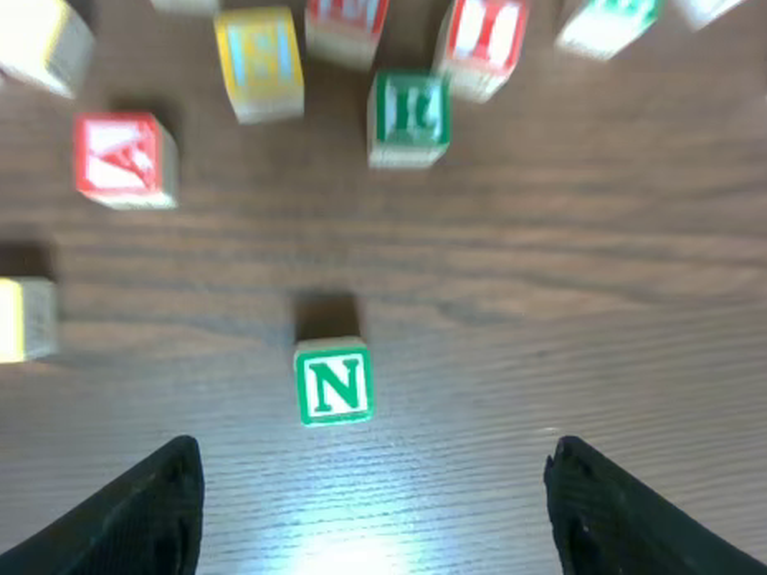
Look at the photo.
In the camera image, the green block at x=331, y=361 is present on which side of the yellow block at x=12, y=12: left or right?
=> right
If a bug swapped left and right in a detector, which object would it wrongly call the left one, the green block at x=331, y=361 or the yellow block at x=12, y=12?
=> the green block
